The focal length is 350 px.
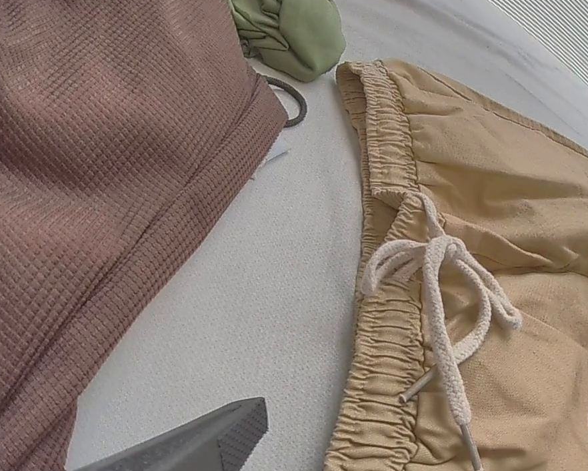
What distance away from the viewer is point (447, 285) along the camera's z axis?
14.7 centimetres

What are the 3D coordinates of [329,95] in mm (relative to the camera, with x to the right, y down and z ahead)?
(21, -101, 242)

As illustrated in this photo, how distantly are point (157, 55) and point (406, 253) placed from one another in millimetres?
139

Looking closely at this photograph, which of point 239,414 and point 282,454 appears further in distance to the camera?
point 282,454

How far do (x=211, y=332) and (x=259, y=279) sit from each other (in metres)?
0.032

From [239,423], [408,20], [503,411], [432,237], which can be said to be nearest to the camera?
[239,423]

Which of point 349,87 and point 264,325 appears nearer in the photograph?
point 264,325

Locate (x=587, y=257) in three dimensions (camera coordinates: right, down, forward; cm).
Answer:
(22.1, 1.9, 20.0)

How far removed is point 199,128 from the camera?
0.150m

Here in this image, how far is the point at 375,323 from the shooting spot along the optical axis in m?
0.147

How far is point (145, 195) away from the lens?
5.18 inches

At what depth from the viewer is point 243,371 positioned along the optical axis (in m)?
0.134

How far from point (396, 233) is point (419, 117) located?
9.4cm

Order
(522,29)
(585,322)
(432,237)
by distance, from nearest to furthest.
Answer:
(432,237) → (585,322) → (522,29)

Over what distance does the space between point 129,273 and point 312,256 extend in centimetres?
8.4

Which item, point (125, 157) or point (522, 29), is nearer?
point (125, 157)

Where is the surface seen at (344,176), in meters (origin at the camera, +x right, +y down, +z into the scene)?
(0.029, -0.035, 0.206)

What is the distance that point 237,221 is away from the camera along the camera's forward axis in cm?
16.9

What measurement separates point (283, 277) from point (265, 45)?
0.535 ft

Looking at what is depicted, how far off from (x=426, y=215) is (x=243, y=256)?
0.089m

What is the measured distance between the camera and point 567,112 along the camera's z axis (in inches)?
18.38

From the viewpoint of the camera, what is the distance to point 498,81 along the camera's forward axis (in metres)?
0.380

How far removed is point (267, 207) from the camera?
0.588 feet
